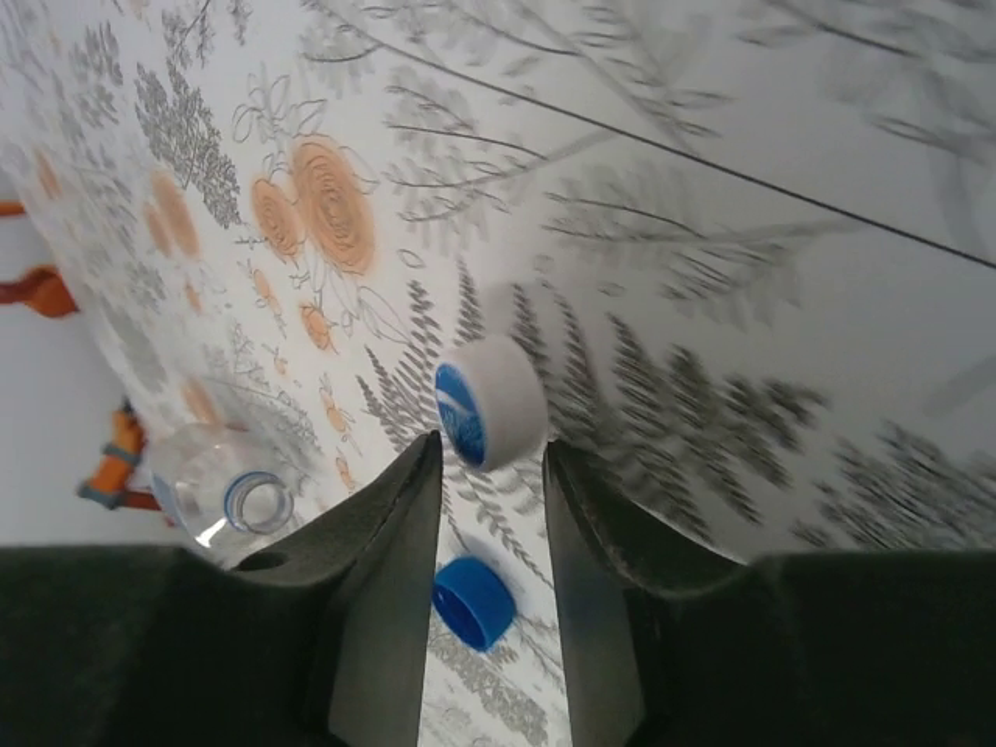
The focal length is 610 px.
If this photo were converted to a disparity image with closer points shown lighter, which would be darker, the blue cap at <472, 599> or the white bottle cap at <489, 389>? Return JSON.
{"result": "the blue cap"}
If the photo were flipped upside down, which of the white bottle cap at <489, 389> or the blue cap at <472, 599> would end up nearer the top edge? Return JSON.
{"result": "the blue cap"}
